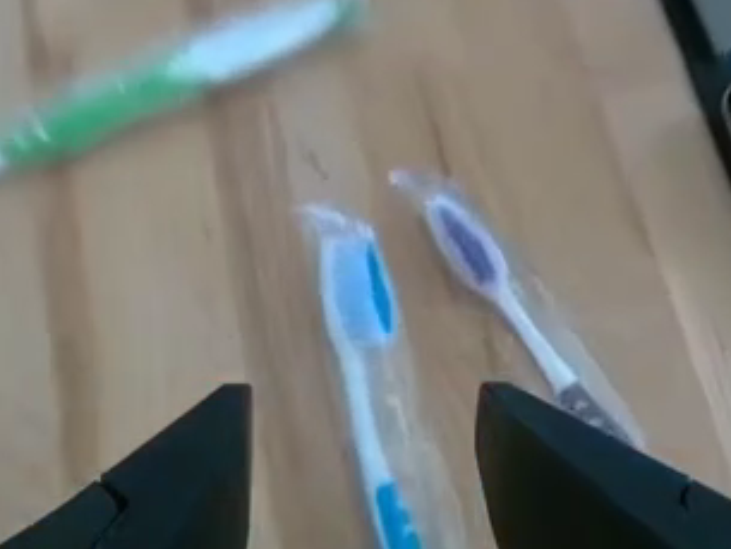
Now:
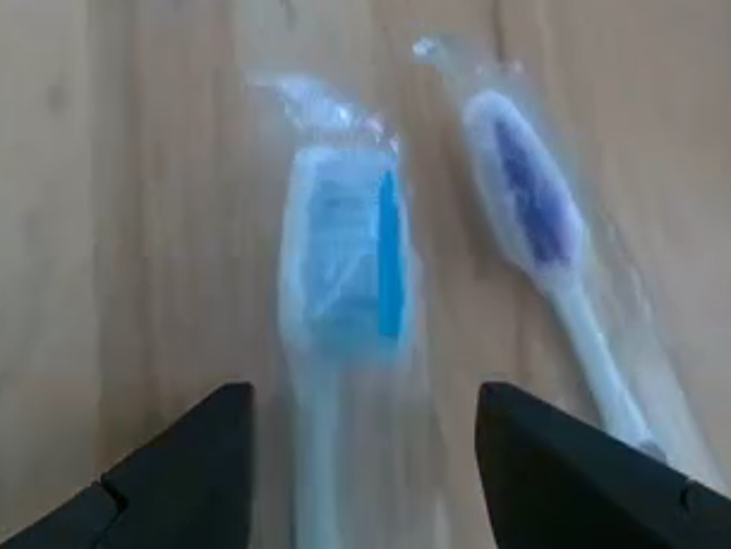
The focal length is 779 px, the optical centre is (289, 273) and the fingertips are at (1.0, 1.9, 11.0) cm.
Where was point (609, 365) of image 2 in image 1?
[539, 337]
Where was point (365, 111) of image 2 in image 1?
[354, 215]
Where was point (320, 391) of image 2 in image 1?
[352, 358]
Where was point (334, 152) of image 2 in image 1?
[339, 239]
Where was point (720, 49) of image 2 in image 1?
[594, 145]
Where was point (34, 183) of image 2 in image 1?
[200, 274]
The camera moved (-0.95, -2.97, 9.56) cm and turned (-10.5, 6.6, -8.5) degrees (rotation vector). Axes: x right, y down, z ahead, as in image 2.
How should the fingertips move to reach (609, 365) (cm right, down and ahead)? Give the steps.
Match in image 1: (539, 337)
Lens distortion: small
Corrected for the turn = (539, 337) rotated by (10.5, -6.6, 8.5) degrees = (442, 223)
Disparity in x = 442 - 609 = -167 px
Pixels from centre = 442 - 289 = 153 px
Depth = (focal length * move right - pixels from centre * move ahead) / disparity = (779 * (-0.95) - 153 * 9.56) / (-167) = (-740.05 - 1462.68) / (-167) = -2202.73 / (-167) = 13.2 cm
Right of the camera = (x - centre x) * depth / focal length = (609 - 289) * 13.2 / 779 = 5.4 cm
Down from the camera = (y - centre y) * depth / focal length = (365 - 273) * 13.2 / 779 = 1.6 cm
From the fingertips = (right, down, depth) - fingertips = (5.4, 1.6, 13.2) - (1.0, 1.9, 11.0) = (4.4, -0.3, 2.2) cm
Would the fingertips close on that exact spot? no
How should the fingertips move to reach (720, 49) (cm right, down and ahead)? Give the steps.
Match in image 1: (594, 145)
Lens distortion: small
Corrected for the turn = (594, 145) rotated by (10.5, -6.6, 8.5) degrees = (531, 42)
Disparity in x = 531 - 720 = -189 px
Pixels from centre = 531 - 289 = 242 px
Depth = (focal length * move right - pixels from centre * move ahead) / disparity = (779 * (-0.95) - 242 * 9.56) / (-189) = (-740.05 - 2313.52) / (-189) = -3053.57 / (-189) = 16.2 cm
Right of the camera = (x - centre x) * depth / focal length = (720 - 289) * 16.2 / 779 = 9.0 cm
Down from the camera = (y - centre y) * depth / focal length = (49 - 273) * 16.2 / 779 = -4.7 cm
From the fingertips = (right, down, depth) - fingertips = (9.0, -4.7, 16.2) - (1.0, 1.9, 11.0) = (8.0, -6.6, 5.2) cm
Would the fingertips close on that exact spot? no
